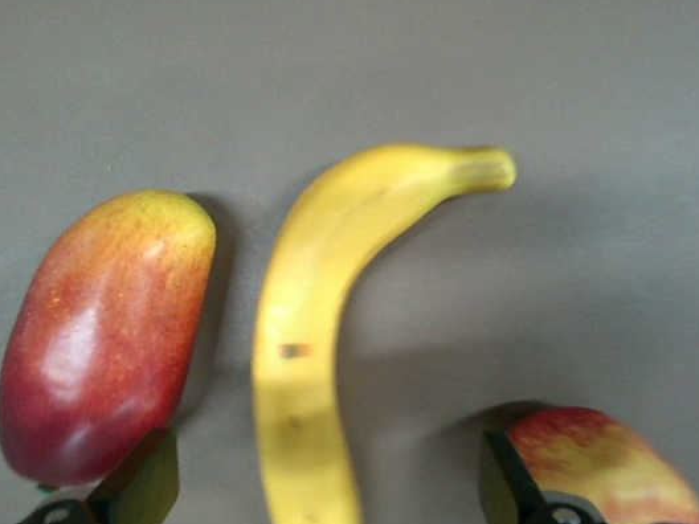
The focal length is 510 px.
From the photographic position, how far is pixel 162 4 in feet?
0.75

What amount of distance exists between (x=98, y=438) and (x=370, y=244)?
0.12 meters

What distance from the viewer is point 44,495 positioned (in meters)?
0.23

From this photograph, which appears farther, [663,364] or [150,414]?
[663,364]

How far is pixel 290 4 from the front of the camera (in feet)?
0.75

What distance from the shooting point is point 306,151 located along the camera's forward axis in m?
0.23

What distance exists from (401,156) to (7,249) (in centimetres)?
18.2

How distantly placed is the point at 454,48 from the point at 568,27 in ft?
0.17

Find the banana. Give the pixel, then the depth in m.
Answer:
(315, 338), 0.194 m

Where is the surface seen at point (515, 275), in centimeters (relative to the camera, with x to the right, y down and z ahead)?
(7.4, 0.6, 22.7)

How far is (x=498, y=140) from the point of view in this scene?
8.93 inches

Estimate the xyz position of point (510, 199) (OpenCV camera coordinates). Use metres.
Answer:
(0.072, -0.028, 0.227)

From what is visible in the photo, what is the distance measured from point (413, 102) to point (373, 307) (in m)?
0.09

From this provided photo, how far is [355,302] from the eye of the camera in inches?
9.05

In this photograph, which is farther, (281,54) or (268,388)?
(281,54)

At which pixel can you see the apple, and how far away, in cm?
(608,470), 17.0 cm

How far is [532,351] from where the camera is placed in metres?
0.23

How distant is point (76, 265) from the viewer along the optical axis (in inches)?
7.12
